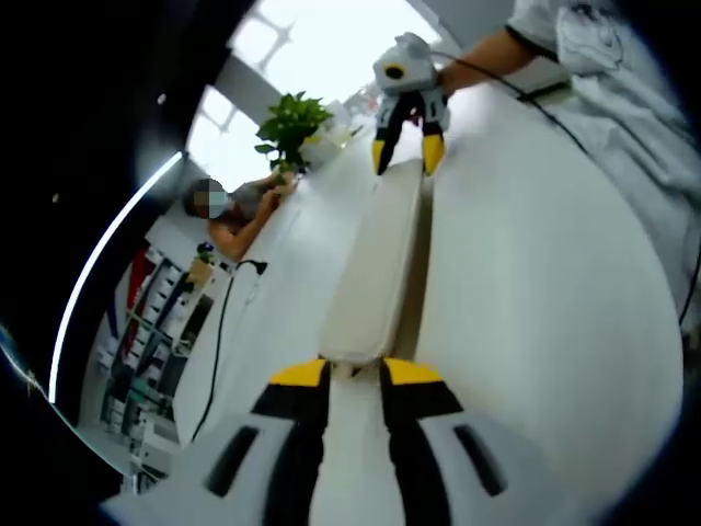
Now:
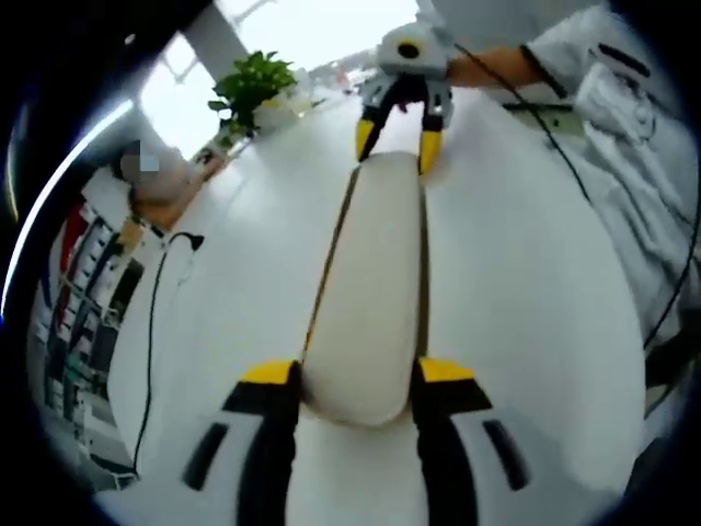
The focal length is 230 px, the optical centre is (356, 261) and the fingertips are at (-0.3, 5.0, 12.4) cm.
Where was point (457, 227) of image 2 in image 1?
[460, 214]
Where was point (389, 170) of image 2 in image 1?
[401, 177]
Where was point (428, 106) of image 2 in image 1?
[426, 115]
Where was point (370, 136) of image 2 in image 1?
[383, 152]
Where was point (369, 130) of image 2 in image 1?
[381, 148]
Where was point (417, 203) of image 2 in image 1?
[418, 201]
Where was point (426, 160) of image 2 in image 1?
[430, 162]
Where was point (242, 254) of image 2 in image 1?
[299, 269]
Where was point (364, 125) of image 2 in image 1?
[377, 144]
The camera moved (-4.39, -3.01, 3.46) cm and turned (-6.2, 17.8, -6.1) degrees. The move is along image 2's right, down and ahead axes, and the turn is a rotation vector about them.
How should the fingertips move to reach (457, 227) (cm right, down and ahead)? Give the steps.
Same point in image 1: (460, 214)
Lens distortion: small
Without the rotation = (460, 214) rotated by (6.2, -17.8, 6.1) degrees = (389, 200)
Shift in x = 389 - 457 = -68 px
Pixels from centre = 389 - 356 = 33 px
Depth = (focal length * move right - pixels from centre * move ahead) / shift = (230 * (-4.39) - 33 * 3.46) / (-68) = (-1009.7 - 114.18) / (-68) = -1123.88 / (-68) = 16.5 cm
Right of the camera: about 7.8 cm
Down from the camera: about -2.6 cm
From the fingertips = (right, down, depth) - fingertips = (7.8, -2.6, 16.5) - (-0.3, 5.0, 12.4) = (8.1, -7.6, 4.1) cm
Between the fingers? no
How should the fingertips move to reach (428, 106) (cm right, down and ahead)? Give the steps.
Same point in image 1: (426, 115)
Lens distortion: large, but it has little effect on this depth
Without the rotation = (426, 115) rotated by (6.2, -17.8, 6.1) degrees = (371, 92)
Shift in x = 371 - 428 = -57 px
Pixels from centre = 371 - 356 = 15 px
Depth = (focal length * move right - pixels from centre * move ahead) / shift = (230 * (-4.39) - 15 * 3.46) / (-57) = (-1009.7 - 51.9) / (-57) = -1061.6 / (-57) = 18.6 cm
Right of the camera: about 7.3 cm
Down from the camera: about -15.7 cm
From the fingertips = (right, down, depth) - fingertips = (7.3, -15.7, 18.6) - (-0.3, 5.0, 12.4) = (7.6, -20.7, 6.2) cm
Between the fingers? no
